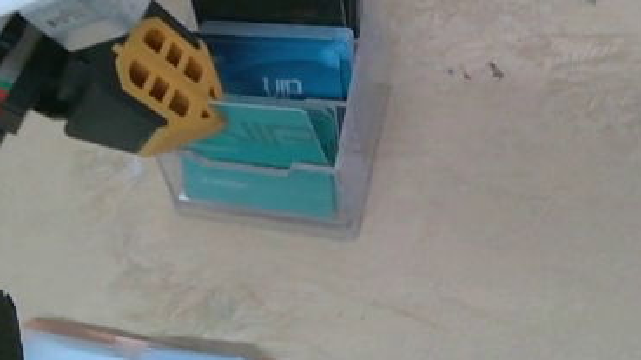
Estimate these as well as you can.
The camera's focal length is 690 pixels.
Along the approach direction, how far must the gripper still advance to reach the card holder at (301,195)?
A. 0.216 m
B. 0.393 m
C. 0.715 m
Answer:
A
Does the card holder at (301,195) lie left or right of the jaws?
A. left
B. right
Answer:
A
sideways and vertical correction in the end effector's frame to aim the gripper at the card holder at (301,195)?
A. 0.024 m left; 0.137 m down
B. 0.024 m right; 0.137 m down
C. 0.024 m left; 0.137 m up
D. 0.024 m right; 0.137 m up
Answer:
A
